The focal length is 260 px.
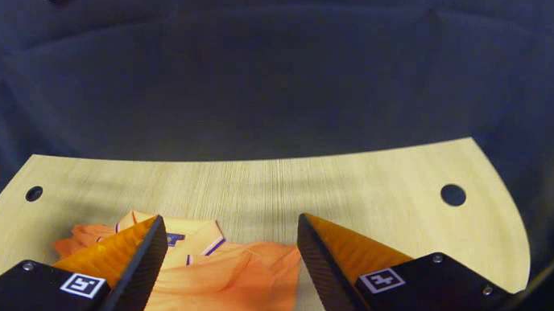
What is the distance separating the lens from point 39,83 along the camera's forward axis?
29.7cm

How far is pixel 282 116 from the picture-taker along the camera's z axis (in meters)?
0.376

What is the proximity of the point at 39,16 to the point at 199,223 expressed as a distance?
0.424 meters

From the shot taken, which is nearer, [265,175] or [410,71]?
[410,71]

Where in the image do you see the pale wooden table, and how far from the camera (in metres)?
[353, 188], 0.412 metres

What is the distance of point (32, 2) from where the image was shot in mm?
167

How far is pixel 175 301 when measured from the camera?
257 millimetres

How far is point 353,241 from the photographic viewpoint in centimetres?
12.0

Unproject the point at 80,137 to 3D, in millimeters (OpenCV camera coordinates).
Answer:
(-390, -27, 413)

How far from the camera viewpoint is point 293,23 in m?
0.255

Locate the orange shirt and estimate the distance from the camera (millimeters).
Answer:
(211, 300), 262 millimeters

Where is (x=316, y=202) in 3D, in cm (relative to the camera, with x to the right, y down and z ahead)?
(6.2, 8.3, 39.5)

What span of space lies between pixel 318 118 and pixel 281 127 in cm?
5.9

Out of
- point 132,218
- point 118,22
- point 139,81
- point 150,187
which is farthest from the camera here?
point 150,187

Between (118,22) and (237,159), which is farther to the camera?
(237,159)

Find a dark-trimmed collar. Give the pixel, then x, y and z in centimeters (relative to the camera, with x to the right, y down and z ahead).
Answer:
[192, 239], at (-11.0, 13.7, 33.0)

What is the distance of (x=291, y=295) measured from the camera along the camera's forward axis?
0.278 meters

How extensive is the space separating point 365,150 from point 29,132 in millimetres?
752

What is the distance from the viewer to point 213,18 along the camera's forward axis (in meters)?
0.243

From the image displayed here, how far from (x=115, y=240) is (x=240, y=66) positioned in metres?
0.265
